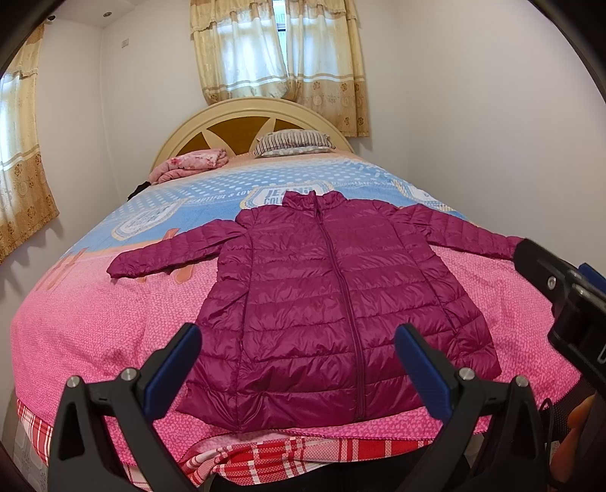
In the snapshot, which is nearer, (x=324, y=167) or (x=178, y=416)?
(x=178, y=416)

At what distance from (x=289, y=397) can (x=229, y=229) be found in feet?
1.254

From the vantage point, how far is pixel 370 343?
259 millimetres

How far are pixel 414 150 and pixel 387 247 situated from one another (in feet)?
6.292

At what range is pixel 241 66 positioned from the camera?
4.610 feet

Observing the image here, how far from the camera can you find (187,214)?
70.8 centimetres

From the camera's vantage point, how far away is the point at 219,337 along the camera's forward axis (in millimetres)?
280

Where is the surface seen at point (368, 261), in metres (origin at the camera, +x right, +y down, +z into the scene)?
(0.122, 0.002, 0.383)

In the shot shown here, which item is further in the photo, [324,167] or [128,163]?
[128,163]

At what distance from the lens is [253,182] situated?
0.949 metres

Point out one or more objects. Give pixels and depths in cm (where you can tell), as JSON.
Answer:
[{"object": "pink patterned bedspread", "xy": [94, 321]}, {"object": "zipped magenta quilted puffer jacket", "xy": [333, 302], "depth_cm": 31.2}]

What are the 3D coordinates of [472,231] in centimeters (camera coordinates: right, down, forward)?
(45.7, -7.6, 47.5)

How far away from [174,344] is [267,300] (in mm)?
243

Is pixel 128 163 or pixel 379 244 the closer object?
pixel 379 244

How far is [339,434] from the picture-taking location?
0.207 metres

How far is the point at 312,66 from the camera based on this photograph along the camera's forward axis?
144.6 centimetres

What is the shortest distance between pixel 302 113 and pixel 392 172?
1.011 meters

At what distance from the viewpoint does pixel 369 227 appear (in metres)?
0.488
